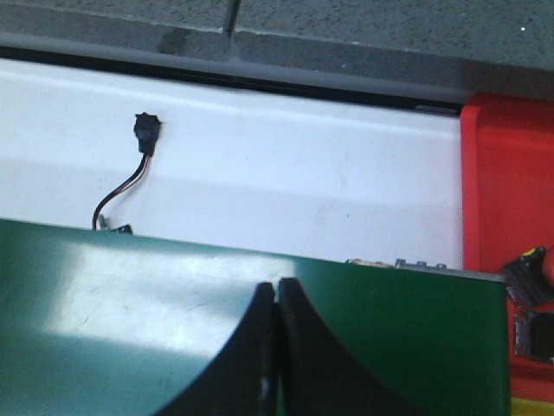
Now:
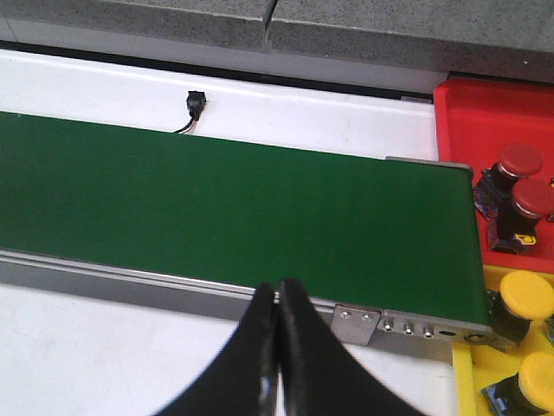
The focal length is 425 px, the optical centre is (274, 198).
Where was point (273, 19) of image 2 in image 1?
[237, 29]
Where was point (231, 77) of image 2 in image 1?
[192, 80]
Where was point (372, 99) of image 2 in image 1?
[378, 111]
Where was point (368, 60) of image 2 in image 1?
[374, 76]
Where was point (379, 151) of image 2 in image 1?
[386, 196]
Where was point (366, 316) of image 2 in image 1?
out of view
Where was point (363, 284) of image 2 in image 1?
out of view
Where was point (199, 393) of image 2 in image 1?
on the gripper
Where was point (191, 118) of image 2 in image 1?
[143, 155]
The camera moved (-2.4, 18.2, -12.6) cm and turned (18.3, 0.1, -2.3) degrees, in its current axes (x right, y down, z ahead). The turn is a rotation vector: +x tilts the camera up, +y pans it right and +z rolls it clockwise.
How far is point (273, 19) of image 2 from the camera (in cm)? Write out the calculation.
Match in image 1: (237, 29)
Lens distortion: small
With the camera's turn undone = (237, 29) rotated by (-18.3, -0.1, 2.3) degrees = (243, 172)
Shift in y = 172 - 19 = 153 px
Pixels from centre = 172 - 198 = -26 px
Depth = (focal length × move down - pixels from centre × move ahead) / shift = (425 × 18.2 - (-26) × (-12.6)) / 153 = (7735 - 327.6) / 153 = 7407.4 / 153 = 48.4 cm
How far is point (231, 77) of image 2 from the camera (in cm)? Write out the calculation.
Match in image 1: (192, 80)
Lens distortion: small
With the camera's turn undone = (192, 80) rotated by (-18.3, -0.1, 2.3) degrees = (196, 216)
Shift in y = 216 - 77 = 139 px
Pixels from centre = 216 - 198 = 18 px
Depth = (focal length × move down - pixels from centre × move ahead) / shift = (425 × 18.2 - 18 × (-12.6)) / 139 = (7735 - (-226.8)) / 139 = 7961.8 / 139 = 57.3 cm
